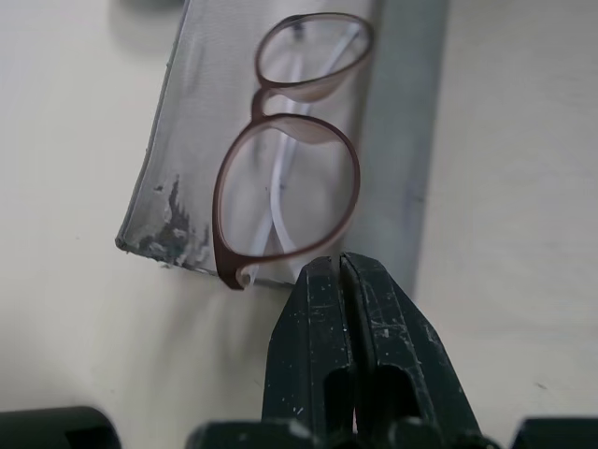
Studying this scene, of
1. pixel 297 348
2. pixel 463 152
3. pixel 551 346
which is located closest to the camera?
pixel 297 348

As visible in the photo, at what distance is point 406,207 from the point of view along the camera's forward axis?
0.134 metres

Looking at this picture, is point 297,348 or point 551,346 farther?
point 551,346

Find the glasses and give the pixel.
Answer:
(285,186)

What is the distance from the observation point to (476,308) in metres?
0.122

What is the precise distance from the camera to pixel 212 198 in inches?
5.24

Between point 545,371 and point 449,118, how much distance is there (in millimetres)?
94

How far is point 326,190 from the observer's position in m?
0.134

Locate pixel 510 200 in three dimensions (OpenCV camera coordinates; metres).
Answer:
(0.074, -0.009, 0.128)

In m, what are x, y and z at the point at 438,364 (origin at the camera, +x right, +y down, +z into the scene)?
(0.024, 0.023, 0.062)

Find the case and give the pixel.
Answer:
[186, 141]

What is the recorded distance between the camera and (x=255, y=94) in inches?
5.69

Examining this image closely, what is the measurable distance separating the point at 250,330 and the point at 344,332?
8.9cm

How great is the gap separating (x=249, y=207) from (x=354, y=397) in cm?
8.5

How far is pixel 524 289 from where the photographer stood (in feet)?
0.392

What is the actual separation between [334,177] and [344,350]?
0.082m

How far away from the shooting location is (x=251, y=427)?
5.1 cm

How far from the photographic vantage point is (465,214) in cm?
13.2

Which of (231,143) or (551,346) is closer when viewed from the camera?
(551,346)
